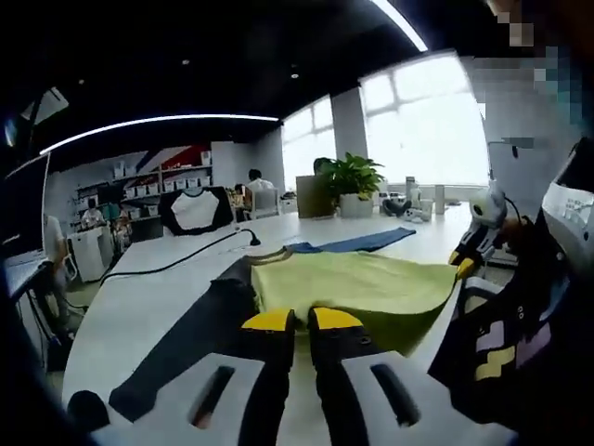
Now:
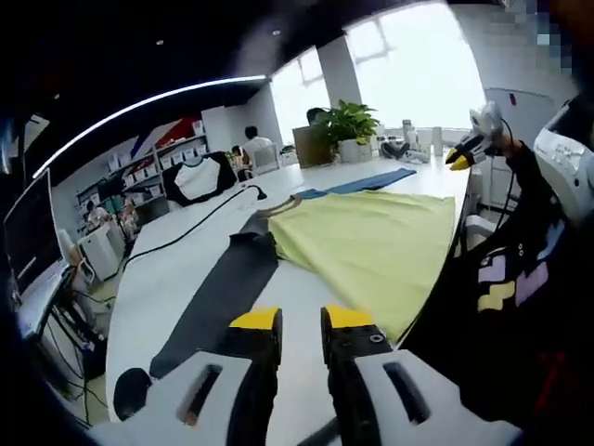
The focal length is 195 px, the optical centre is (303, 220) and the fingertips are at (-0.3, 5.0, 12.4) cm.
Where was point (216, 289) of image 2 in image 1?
[187, 334]
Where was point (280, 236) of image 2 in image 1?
[261, 289]
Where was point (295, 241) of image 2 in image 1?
[278, 299]
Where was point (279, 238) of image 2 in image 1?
[260, 290]
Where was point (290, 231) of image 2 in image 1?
[273, 286]
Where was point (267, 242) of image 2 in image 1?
[247, 292]
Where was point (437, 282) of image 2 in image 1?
[436, 356]
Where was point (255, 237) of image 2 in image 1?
[237, 284]
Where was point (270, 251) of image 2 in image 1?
[249, 302]
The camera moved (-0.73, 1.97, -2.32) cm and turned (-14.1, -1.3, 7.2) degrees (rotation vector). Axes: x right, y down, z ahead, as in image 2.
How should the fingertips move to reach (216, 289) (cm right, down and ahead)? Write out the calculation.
Same point in image 1: (187, 334)
Lens distortion: too large to triangulate
Estimated depth ≈ 26.3 cm
Right of the camera ≈ -13.2 cm
Down from the camera ≈ 10.4 cm
From the fingertips = (right, down, depth) − fingertips = (-13.2, 10.4, 26.3) − (-0.3, 5.0, 12.4) = (-12.9, 5.4, 13.9) cm
Would closing now pinch that exact spot? no
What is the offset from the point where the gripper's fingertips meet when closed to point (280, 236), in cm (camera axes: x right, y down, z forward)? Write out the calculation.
Same point in image 1: (261, 289)
Lens distortion: small
With the camera's turn undone = (261, 289) rotated by (14.1, 1.3, -7.2) degrees = (273, 242)
Disparity in x = 273 − 280 = -7 px, too small to triangulate
Estimated depth ≈ 36.7 cm
Right of the camera = (x − centre x) × depth ÷ focal length = (280 − 303) × 36.7 ÷ 195 = -4.3 cm
Down from the camera = (y − centre y) × depth ÷ focal length = (236 − 220) × 36.7 ÷ 195 = 3.0 cm
From the fingertips = (right, down, depth) − fingertips = (-4.3, 3.0, 36.7) − (-0.3, 5.0, 12.4) = (-4.0, -2.0, 24.3) cm
Would closing now pinch that exact spot? no
